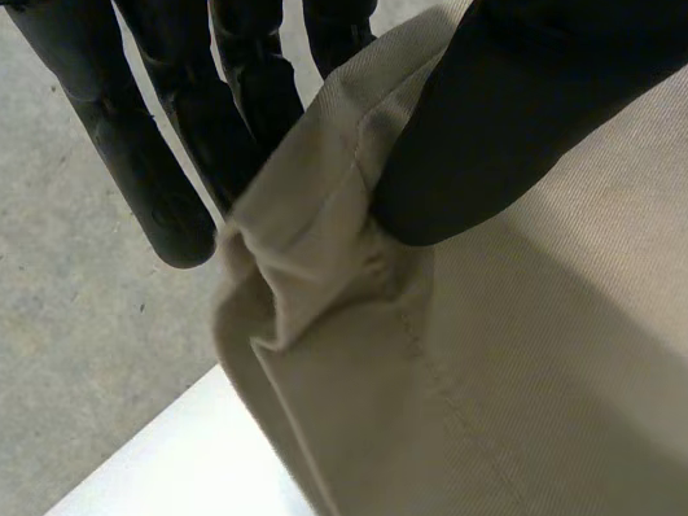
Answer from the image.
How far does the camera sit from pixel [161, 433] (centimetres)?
50.9 centimetres
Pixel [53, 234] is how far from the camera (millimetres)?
486 millimetres
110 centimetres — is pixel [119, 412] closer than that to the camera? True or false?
true
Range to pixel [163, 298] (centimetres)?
53.4 centimetres
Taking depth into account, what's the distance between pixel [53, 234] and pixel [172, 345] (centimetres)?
16.5 centimetres
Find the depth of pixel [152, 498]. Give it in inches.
17.4 inches
